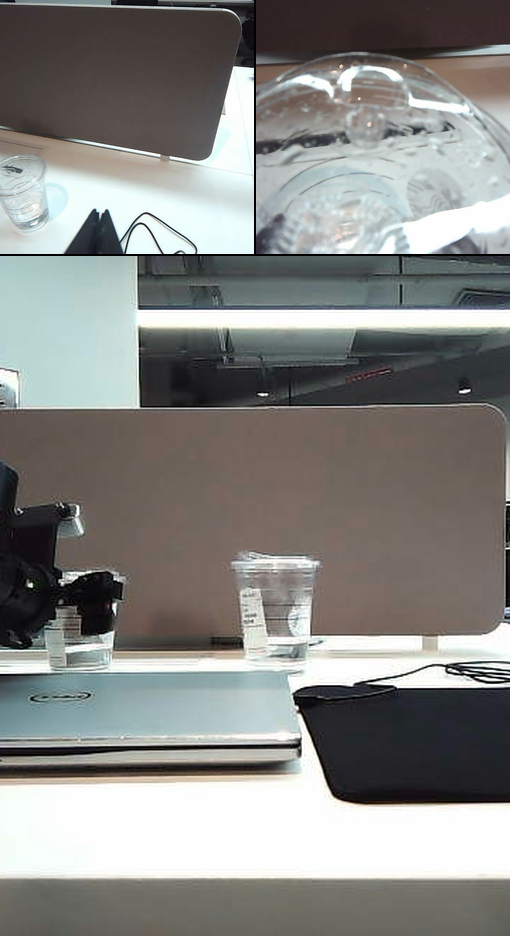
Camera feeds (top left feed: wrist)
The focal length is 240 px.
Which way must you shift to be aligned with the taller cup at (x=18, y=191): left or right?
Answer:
Left
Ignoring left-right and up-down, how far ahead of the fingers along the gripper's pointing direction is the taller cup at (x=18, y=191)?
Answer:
~20.2 cm
